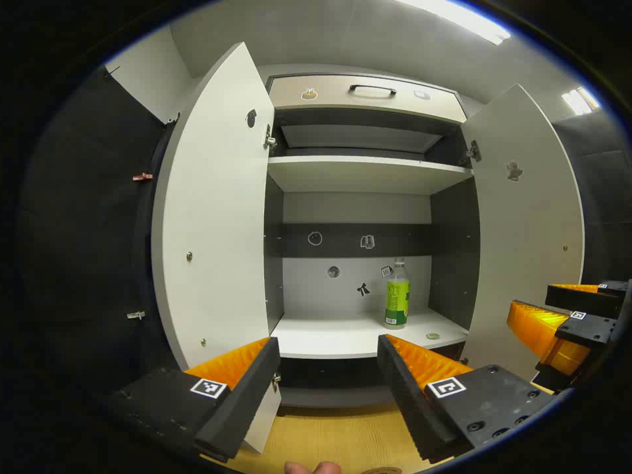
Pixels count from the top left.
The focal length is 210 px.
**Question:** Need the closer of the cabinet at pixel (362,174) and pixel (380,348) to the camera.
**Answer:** Pixel (380,348).

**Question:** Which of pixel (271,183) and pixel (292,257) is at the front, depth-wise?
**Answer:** Pixel (271,183).

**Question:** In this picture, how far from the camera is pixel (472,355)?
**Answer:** 31.1 centimetres.

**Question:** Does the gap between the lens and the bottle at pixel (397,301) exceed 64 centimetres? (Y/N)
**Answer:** N.

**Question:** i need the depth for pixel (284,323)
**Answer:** 56.1 centimetres.

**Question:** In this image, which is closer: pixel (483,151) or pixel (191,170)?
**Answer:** Pixel (191,170).

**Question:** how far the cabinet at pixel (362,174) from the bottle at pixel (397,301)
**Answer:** 37.3 centimetres.

